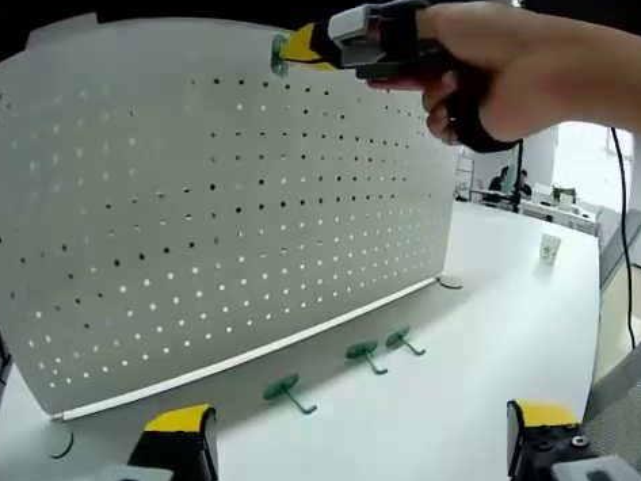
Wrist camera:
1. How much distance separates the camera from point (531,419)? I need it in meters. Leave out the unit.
0.063
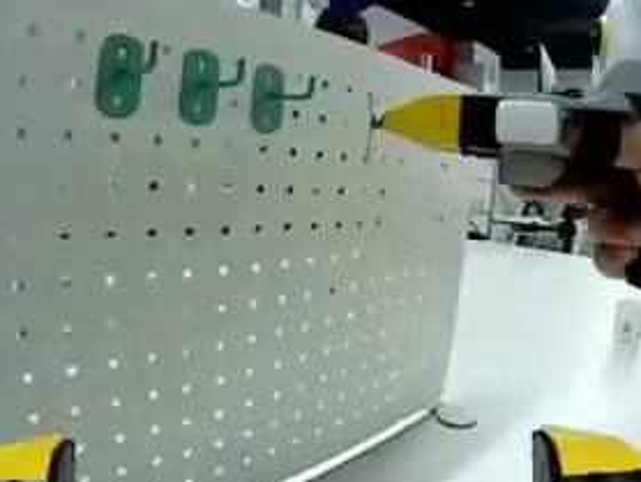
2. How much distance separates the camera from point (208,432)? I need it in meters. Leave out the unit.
0.317
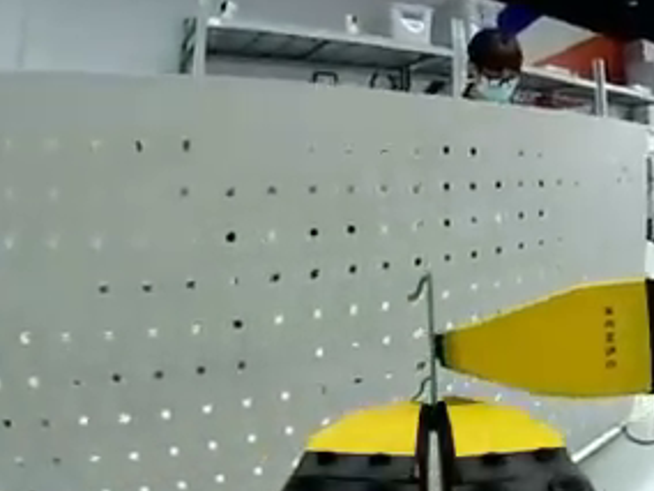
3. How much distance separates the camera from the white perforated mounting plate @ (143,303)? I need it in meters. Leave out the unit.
0.262
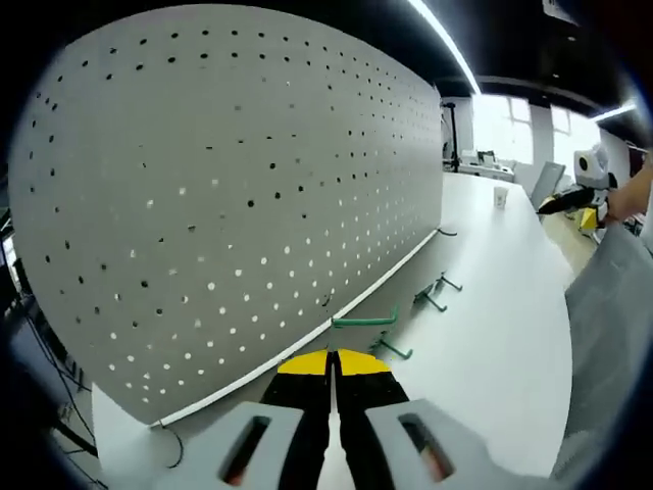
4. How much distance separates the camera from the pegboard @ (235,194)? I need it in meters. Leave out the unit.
0.151
